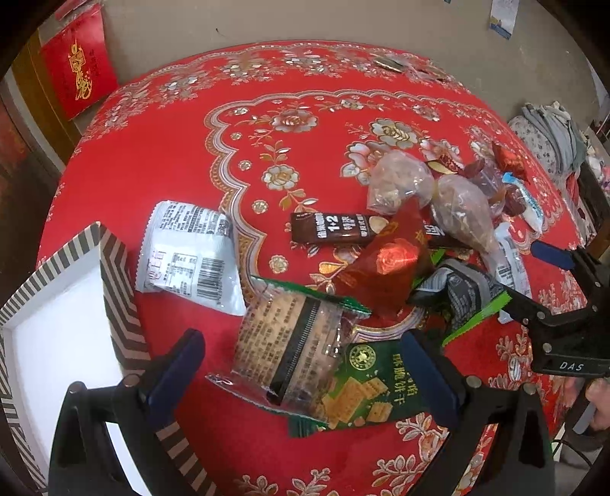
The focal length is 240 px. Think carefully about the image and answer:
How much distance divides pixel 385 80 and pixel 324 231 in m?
0.328

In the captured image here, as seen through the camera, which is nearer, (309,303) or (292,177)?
(309,303)

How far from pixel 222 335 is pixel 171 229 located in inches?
2.72

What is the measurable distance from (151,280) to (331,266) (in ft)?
0.358

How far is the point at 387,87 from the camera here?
261mm

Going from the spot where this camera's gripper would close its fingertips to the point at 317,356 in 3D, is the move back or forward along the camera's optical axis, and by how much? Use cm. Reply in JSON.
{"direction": "back", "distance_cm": 3.3}

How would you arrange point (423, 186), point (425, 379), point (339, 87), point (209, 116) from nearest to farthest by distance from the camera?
point (425, 379), point (423, 186), point (209, 116), point (339, 87)

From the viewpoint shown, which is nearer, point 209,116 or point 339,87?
point 209,116

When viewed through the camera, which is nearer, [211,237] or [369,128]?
[211,237]

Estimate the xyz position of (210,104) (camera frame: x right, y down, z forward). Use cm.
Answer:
(-10.5, -18.3, 21.1)

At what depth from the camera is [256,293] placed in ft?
0.437

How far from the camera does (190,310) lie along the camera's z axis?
126 mm

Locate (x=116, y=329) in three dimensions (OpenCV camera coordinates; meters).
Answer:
(-0.092, 0.033, 0.087)

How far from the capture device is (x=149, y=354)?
11.2cm

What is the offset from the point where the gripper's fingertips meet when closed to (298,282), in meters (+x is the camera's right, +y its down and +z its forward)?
(-0.002, -0.023, 0.007)

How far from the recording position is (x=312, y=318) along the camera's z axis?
0.345 ft

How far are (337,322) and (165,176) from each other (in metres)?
0.177

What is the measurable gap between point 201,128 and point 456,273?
25.0 cm

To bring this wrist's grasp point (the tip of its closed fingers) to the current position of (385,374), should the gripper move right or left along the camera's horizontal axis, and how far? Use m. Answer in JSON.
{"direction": "right", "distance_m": 0.045}

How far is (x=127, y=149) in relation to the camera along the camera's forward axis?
181mm

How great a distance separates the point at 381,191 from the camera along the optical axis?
0.440ft

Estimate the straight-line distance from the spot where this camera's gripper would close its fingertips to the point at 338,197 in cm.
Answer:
9.3

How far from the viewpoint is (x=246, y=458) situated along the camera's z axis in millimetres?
95

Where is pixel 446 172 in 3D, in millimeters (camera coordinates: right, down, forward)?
(132, -82, 172)

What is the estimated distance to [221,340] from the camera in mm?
121

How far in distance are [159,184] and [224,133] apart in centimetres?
7.8

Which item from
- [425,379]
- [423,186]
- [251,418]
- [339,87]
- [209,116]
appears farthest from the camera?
[339,87]
